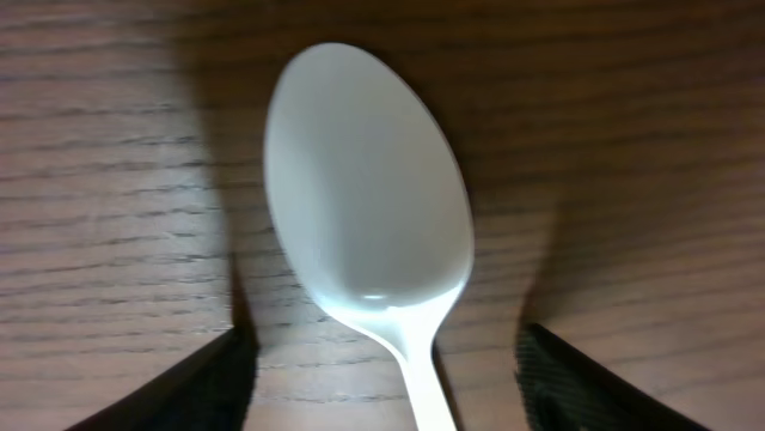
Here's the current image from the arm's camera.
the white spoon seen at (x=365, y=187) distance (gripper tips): 4.7 cm.
